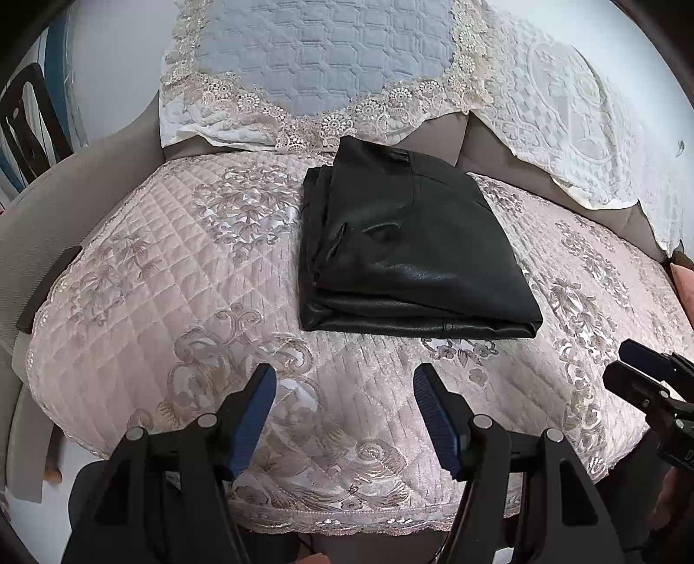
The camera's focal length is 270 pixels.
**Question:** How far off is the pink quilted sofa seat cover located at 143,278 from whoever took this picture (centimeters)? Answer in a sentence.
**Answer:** I'd say 21.5 cm.

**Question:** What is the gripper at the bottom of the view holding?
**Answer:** Nothing

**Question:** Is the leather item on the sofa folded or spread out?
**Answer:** It is folded

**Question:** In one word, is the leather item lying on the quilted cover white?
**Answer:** Black

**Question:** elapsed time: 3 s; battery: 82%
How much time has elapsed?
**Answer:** 3 s

